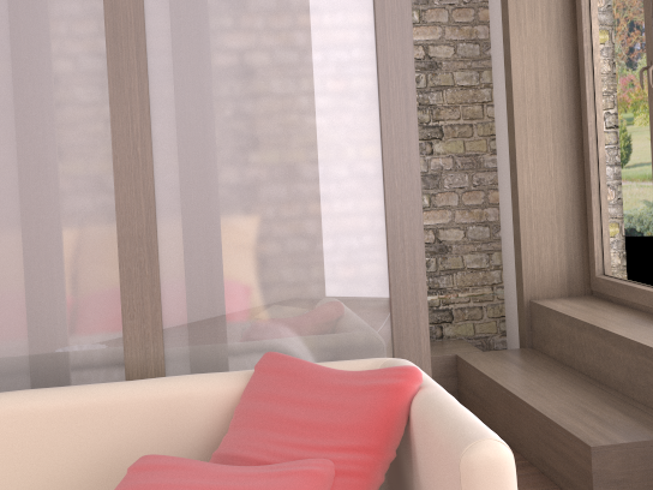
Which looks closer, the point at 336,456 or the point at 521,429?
the point at 336,456

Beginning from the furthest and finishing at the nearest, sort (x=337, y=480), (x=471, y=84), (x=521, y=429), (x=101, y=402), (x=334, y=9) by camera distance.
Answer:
(x=471, y=84) → (x=521, y=429) → (x=334, y=9) → (x=101, y=402) → (x=337, y=480)

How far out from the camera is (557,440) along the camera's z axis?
3.94 metres

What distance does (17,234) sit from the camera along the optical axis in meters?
2.78

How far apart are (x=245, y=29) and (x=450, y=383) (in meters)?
3.03

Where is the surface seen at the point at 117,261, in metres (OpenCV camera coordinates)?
(-0.54, 0.04, 2.81)

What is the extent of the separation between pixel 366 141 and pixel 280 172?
25cm

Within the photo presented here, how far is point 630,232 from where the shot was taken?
16.1 feet

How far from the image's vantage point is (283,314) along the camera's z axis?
9.29ft

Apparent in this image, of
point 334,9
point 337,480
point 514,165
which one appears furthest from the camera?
point 514,165

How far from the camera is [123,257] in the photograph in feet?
9.04

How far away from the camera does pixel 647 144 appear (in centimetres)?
464

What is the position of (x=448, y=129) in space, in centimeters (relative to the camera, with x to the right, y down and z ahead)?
(66, -63, 574)

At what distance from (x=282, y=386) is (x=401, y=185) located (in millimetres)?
681

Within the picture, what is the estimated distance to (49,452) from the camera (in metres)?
2.52

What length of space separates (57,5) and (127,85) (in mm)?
282

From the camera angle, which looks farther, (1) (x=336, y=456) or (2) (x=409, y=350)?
(2) (x=409, y=350)

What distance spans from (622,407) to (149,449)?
2.18 m

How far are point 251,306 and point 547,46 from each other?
3.07 m

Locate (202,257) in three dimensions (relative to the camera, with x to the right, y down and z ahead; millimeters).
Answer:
(-321, 31, 2793)

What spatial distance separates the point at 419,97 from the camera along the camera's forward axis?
5.70 metres

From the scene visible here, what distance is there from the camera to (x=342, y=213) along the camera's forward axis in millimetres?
2834

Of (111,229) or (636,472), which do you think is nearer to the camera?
(111,229)
